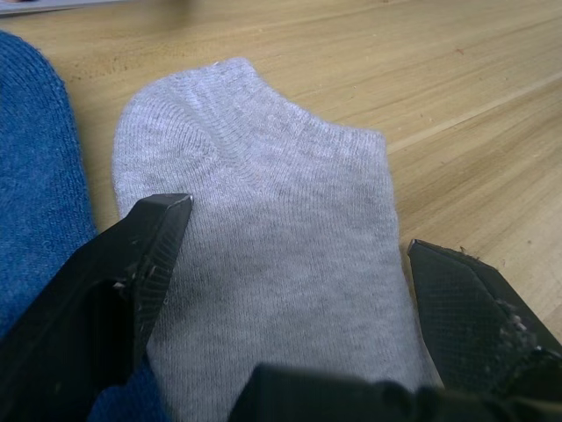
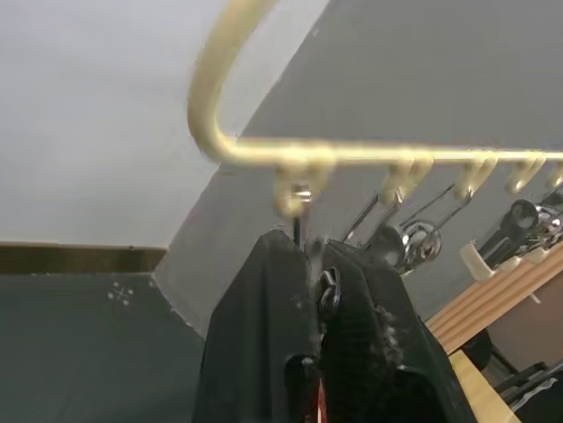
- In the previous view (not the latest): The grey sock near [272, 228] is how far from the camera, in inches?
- 3.9 inches
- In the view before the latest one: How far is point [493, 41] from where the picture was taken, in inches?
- 7.3 inches
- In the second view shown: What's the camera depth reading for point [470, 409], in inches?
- 2.5 inches
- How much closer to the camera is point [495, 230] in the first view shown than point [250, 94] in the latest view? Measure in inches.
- 31.2 inches
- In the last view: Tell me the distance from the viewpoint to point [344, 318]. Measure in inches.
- 3.0 inches
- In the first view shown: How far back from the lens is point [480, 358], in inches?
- 2.7 inches
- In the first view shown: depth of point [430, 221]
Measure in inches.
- 4.8 inches
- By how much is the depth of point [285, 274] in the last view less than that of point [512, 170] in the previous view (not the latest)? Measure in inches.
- 2.7 inches
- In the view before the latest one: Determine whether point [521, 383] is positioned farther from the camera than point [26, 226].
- no
